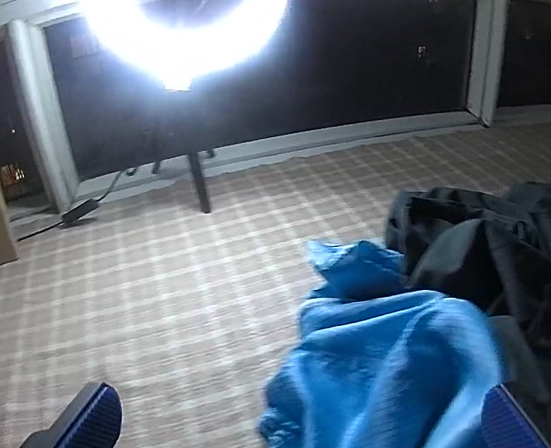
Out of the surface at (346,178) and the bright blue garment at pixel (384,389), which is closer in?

The bright blue garment at pixel (384,389) is in front.

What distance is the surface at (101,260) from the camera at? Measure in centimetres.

It's 56.8 centimeters away.

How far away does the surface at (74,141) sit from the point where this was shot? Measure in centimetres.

70.2 centimeters, roughly.

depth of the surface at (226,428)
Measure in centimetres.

35.1 centimeters.

